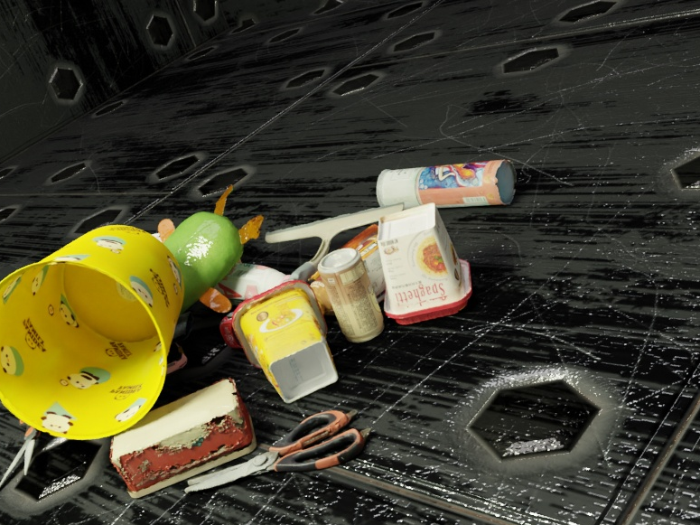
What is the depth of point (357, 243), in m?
1.308
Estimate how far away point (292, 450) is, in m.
0.950
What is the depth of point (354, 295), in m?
1.061
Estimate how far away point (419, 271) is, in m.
1.031
